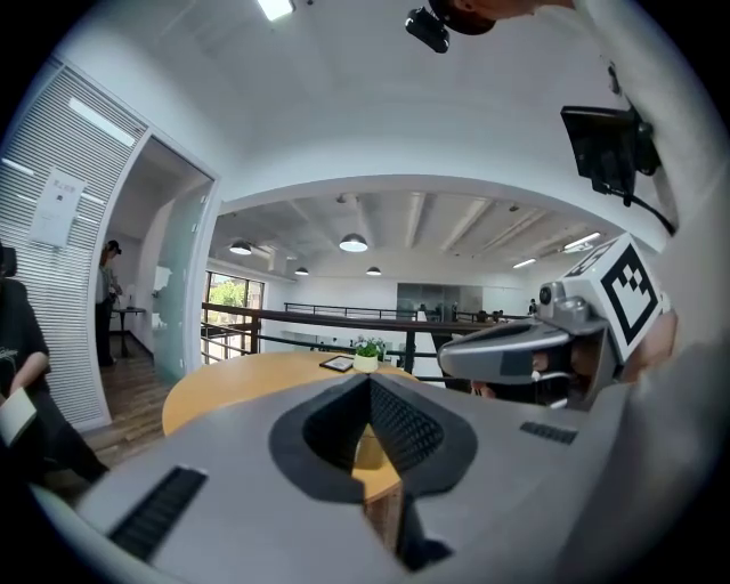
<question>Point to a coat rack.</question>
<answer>coat rack not found</answer>
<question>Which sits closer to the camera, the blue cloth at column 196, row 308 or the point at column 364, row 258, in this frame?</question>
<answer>not in the image</answer>
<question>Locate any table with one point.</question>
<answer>column 228, row 382</answer>
